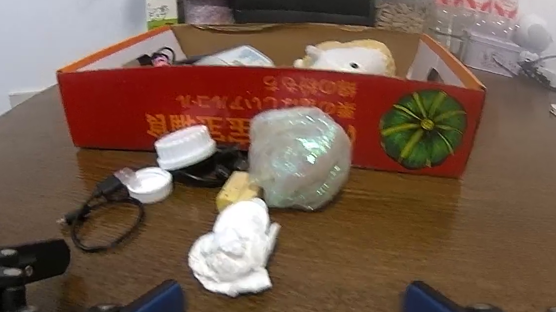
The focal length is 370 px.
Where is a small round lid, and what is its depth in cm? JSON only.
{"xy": [187, 145], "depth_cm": 23.1}
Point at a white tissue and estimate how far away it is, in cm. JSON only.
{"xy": [228, 258], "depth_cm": 16.3}
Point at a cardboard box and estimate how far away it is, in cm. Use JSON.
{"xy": [414, 123], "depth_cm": 23.6}
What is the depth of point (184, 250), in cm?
19.2
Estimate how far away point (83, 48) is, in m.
0.891
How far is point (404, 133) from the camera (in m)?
0.241
